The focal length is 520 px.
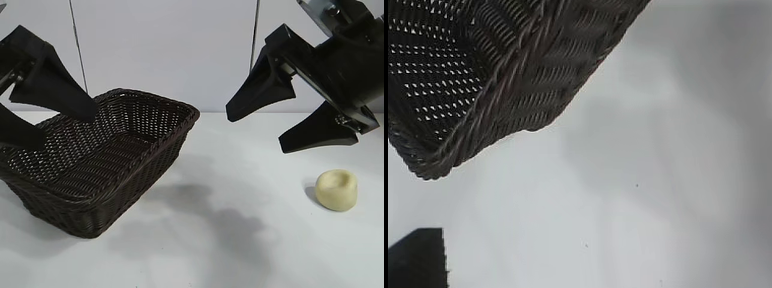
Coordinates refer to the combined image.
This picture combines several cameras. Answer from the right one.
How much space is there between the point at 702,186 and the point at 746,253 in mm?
43

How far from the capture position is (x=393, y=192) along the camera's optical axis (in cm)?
50.5

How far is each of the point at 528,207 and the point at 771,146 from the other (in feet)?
0.612

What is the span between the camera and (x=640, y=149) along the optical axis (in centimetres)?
32.4

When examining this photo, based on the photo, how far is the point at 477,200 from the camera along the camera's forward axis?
423 mm

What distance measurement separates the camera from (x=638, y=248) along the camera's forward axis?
32.4cm

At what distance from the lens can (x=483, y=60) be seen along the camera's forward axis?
40.0cm

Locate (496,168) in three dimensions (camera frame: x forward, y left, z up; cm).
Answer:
(41.0, 6.5, -1.9)

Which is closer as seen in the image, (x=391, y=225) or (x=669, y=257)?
(x=669, y=257)

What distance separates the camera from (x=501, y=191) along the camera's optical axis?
40.6 cm

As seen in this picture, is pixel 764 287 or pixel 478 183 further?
pixel 478 183

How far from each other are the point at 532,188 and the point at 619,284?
97 millimetres

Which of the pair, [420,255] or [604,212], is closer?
[420,255]

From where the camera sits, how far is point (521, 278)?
390 mm

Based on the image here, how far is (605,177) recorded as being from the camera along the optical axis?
0.341 meters

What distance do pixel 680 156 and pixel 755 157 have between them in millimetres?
46

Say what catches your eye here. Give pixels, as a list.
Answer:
- basket (532, 29)

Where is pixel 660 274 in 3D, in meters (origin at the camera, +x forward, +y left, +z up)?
(0.314, -0.049, -0.079)
